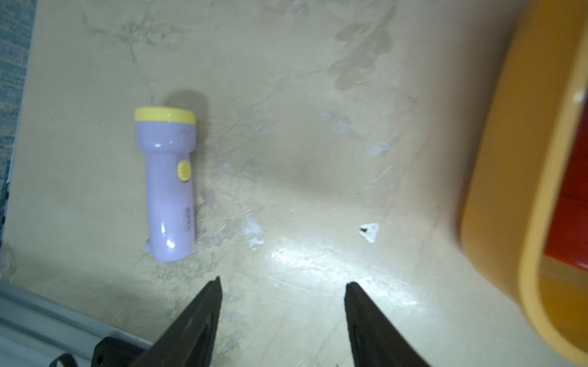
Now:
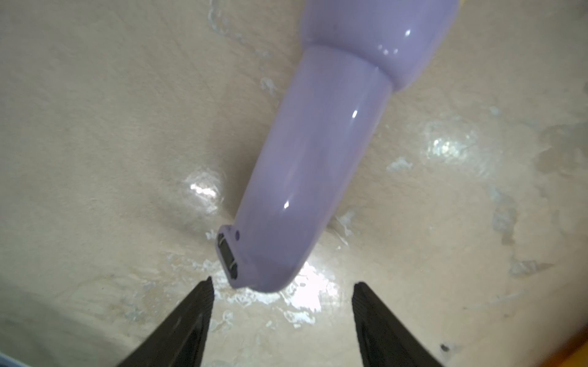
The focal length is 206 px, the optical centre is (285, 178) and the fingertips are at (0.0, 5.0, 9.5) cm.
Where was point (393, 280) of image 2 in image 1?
[297, 194]
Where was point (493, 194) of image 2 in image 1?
[323, 114]
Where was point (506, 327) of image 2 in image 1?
[401, 195]
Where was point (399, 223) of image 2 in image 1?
[279, 157]
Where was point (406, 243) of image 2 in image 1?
[290, 167]
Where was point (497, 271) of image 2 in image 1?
[362, 158]
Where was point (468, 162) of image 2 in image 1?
[297, 106]
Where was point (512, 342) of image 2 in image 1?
[415, 205]
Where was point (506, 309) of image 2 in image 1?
[390, 183]
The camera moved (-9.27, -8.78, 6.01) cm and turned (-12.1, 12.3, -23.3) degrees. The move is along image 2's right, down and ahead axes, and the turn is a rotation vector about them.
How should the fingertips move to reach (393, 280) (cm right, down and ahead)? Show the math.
In image 1: (297, 194)
Lens distortion: small
With the camera's turn undone = (297, 194) rotated by (12.1, -12.3, 23.3) degrees = (255, 146)
Parallax in x = 255 - 393 = -138 px
Pixels from centre = 255 - 285 = -30 px
Depth = (focal length · move right - pixels from centre · move ahead) / parallax = (206 · (-9.27) - (-30) · 6.01) / (-138) = (-1909.62 - (-180.3)) / (-138) = -1729.32 / (-138) = 12.5 cm
Right of the camera ≈ 6.6 cm
Down from the camera ≈ 5.9 cm
Offset = (right, down, depth) - fingertips = (6.6, 5.9, 12.5) - (0.0, 5.0, 9.5) = (6.6, 0.9, 3.0) cm
Would the fingertips close on that exact spot? no
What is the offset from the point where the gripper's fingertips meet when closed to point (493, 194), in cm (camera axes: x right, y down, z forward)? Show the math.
In image 1: (323, 114)
Lens distortion: small
With the camera's turn undone = (323, 114) rotated by (12.1, -12.3, 23.3) degrees = (313, 79)
Parallax in x = 313 - 493 = -180 px
Pixels from centre = 313 - 285 = 28 px
Depth = (focal length · move right - pixels from centre · move ahead) / parallax = (206 · (-9.27) - 28 · 6.01) / (-180) = (-1909.62 - 168.28) / (-180) = -2077.9 / (-180) = 11.5 cm
Right of the camera = (x - centre x) · depth / focal length = (493 - 285) · 11.5 / 206 = 11.6 cm
Down from the camera = (y - centre y) · depth / focal length = (194 - 178) · 11.5 / 206 = 0.9 cm
Offset = (right, down, depth) - fingertips = (11.6, 0.9, 11.5) - (0.0, 5.0, 9.5) = (11.6, -4.1, 2.0) cm
Would the fingertips close on that exact spot? no
